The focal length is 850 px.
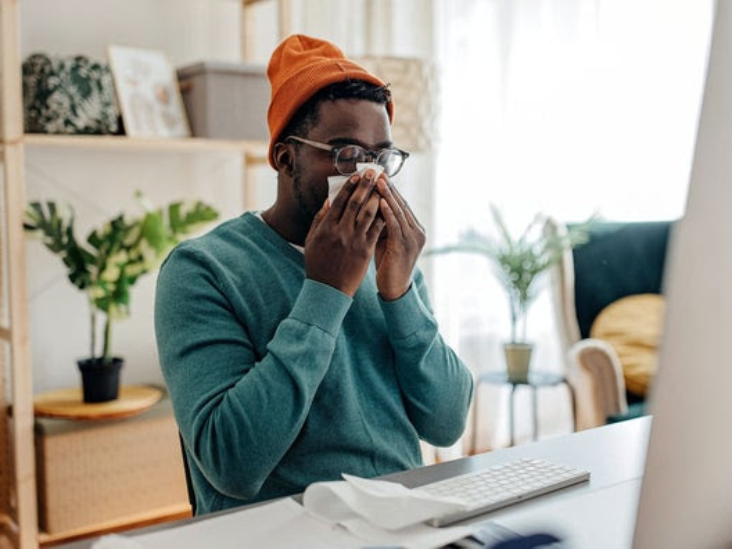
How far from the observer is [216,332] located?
3.33ft

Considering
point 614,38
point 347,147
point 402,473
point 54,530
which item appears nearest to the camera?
point 402,473

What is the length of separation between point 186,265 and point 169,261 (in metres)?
0.04

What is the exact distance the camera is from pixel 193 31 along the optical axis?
2.74 m

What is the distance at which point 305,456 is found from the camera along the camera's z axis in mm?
1036

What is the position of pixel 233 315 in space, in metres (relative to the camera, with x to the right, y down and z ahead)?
(-0.16, 0.05, 1.06)

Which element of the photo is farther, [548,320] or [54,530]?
[548,320]

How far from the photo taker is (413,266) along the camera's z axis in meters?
1.19

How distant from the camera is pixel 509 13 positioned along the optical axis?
333 cm

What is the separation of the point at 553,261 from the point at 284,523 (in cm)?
206

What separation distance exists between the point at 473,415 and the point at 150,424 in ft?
4.01

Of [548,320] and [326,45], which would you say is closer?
[326,45]

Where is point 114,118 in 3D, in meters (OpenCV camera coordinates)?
(-0.68, -0.42, 2.34)

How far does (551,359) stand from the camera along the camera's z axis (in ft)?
11.3

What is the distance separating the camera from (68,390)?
99.3 inches

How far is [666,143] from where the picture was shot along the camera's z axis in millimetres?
3157

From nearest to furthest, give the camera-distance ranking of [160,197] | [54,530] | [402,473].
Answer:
1. [402,473]
2. [54,530]
3. [160,197]

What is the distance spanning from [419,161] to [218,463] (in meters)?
2.44

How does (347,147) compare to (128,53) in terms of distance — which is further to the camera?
(128,53)

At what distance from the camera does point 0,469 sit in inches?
95.6

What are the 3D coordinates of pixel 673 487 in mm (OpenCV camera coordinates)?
(156, 108, 428)

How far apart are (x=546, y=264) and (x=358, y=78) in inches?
65.9

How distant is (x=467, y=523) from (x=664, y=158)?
2.69m
